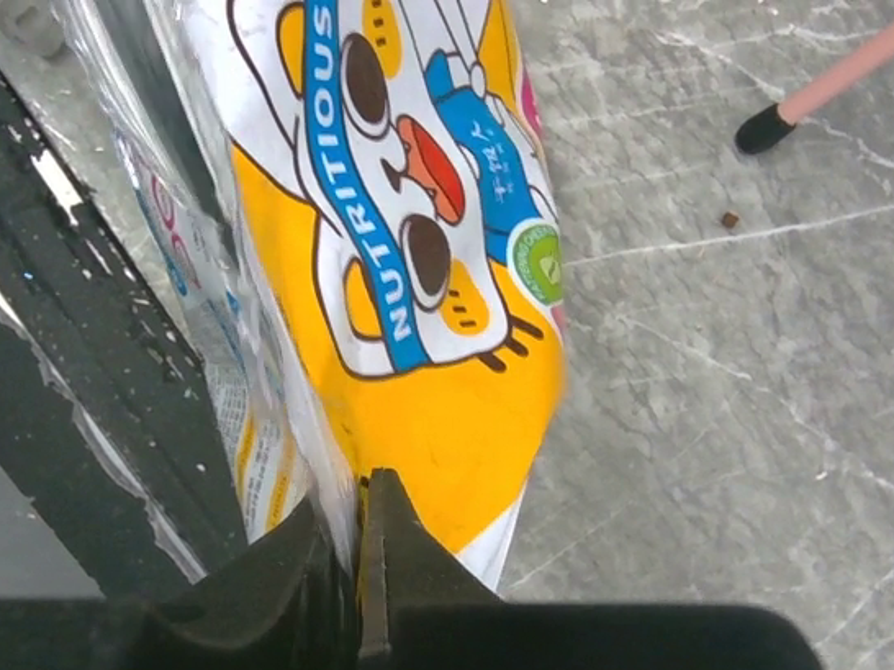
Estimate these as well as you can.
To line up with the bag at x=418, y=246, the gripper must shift right.
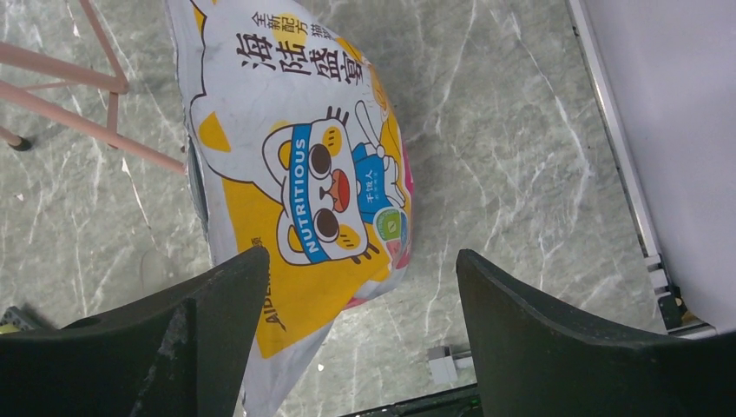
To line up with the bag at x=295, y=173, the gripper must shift left.
